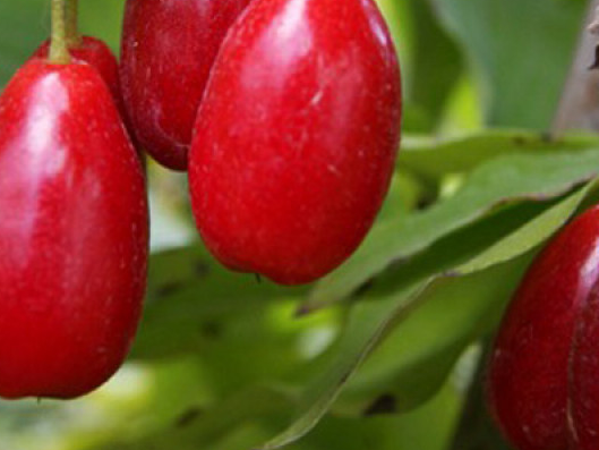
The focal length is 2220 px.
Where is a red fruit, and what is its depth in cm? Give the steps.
Position in the image: (45, 238)
Endpoints: (34, 395), (57, 64)
Size in the image = sqrt((57 - 34)^2 + (395 - 64)^2) = 332 px
Real size: about 1.9 cm
Distance = focal length * real size / size in the image = 2220 * 1.9 / 332 = 12.7 cm
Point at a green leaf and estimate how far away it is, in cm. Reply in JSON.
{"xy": [399, 312], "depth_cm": 14.8}
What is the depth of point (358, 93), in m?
0.128
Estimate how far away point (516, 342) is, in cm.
15.1
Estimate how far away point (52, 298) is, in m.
0.128
